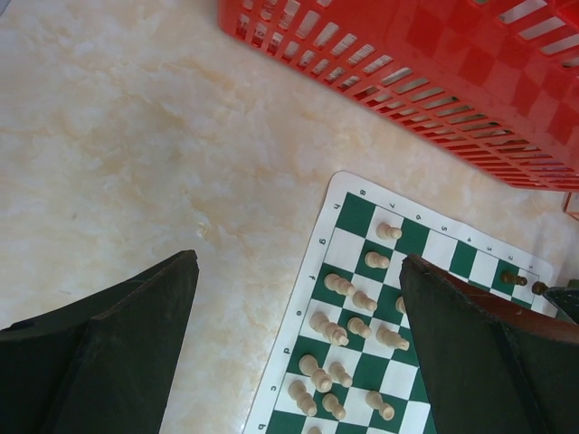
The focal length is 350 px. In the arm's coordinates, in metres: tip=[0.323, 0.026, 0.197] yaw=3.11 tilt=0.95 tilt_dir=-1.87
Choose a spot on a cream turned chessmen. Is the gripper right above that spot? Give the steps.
Cream turned chessmen: at (318, 375)
Where the gripper would land: (227, 244)
Gap right in the picture ≈ 0.075 m
Gap up in the picture ≈ -0.114 m
Picture right, in the arm's axes = (cos(yaw), sin(yaw)) = (cos(3.11), sin(3.11)) = (-1.000, 0.032)
Picture up, in the arm's axes = (-sin(yaw), cos(yaw)) = (-0.032, -1.000)
Move = gap right · picture right + gap up · picture up = 0.075 · (-1.000, 0.032) + (-0.114) · (-0.032, -1.000) = (-0.071, 0.116) m
Goal = tip + move = (0.323, 0.026) + (-0.071, 0.116) = (0.252, 0.142) m
Distance to move = √((-0.071)² + 0.116²) = 0.136 m
Lined up (within 0.02 m)? 0.136 ≥ 0.02, so no
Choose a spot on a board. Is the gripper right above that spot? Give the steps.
Board: at (356, 205)
Where the gripper would land: (227, 244)
Gap right in the picture ≈ 0.130 m
Gap up in the picture ≈ 0.038 m
Picture right, in the arm's axes = (cos(yaw), sin(yaw)) = (cos(3.11), sin(3.11)) = (-1.000, 0.032)
Picture up, in the arm's axes = (-sin(yaw), cos(yaw)) = (-0.032, -1.000)
Move = gap right · picture right + gap up · picture up = 0.130 · (-1.000, 0.032) + 0.038 · (-0.032, -1.000) = (-0.131, -0.034) m
Goal = tip + move = (0.323, 0.026) + (-0.131, -0.034) = (0.192, -0.008) m
Distance to move = √((-0.131)² + (-0.034)²) = 0.135 m
Lined up (within 0.02 m)? 0.135 ≥ 0.02, so no
